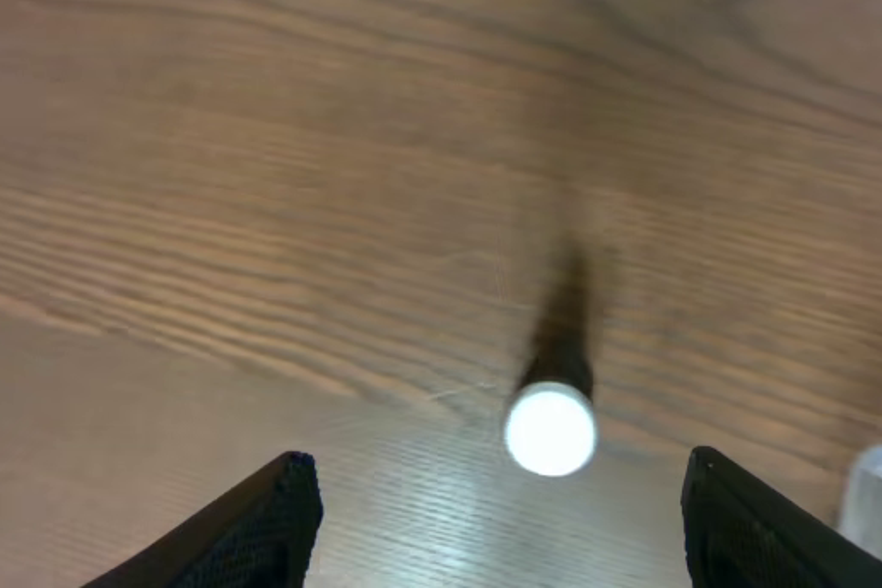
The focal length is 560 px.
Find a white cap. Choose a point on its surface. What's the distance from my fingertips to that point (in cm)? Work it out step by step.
Where the fingertips would meet: at (482, 477), depth ≈ 9.5 cm
White cap: at (549, 417), depth ≈ 19.0 cm
Ahead = object depth - fingertip depth = 19.0 - 9.5 = 9.5 cm
Right of the fingertips ≈ 2.2 cm
Down from the fingertips ≈ 1.3 cm
Straight-line distance = sqrt(ahead^2 + right^2 + down^2) = sqrt(9.5^2 + 2.2^2 + 1.3^2) = 9.8 cm
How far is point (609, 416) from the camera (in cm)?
29.8
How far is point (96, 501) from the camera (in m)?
0.328
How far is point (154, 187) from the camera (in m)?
0.330
